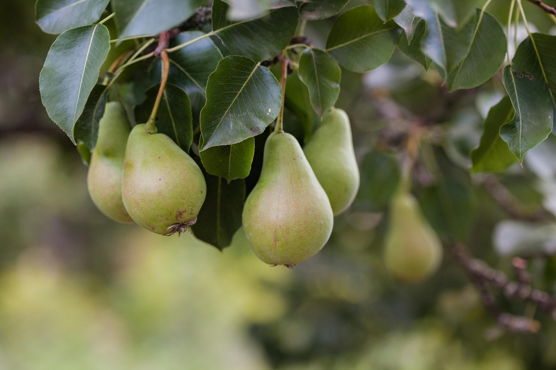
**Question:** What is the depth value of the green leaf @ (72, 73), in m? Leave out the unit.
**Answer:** 0.332

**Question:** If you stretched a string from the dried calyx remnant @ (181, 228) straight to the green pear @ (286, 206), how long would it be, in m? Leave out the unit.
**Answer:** 0.074

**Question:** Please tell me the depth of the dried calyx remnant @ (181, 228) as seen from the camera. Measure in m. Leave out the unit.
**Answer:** 0.354

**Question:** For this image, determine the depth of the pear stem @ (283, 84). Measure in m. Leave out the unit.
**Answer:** 0.377

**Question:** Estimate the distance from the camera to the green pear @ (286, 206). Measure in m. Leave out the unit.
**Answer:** 0.356

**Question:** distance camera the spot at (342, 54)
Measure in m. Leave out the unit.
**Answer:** 0.399

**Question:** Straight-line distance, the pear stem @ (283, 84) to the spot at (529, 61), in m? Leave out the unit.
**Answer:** 0.183

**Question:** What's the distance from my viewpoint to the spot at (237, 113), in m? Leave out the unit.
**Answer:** 0.339

